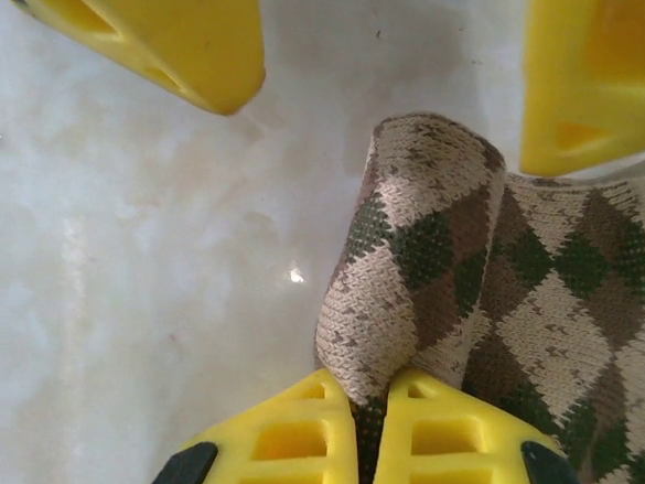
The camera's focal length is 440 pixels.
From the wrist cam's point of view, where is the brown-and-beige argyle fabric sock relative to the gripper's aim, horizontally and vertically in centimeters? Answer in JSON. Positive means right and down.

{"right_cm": 5, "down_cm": -1}

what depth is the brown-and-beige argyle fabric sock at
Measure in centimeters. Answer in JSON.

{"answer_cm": 11}

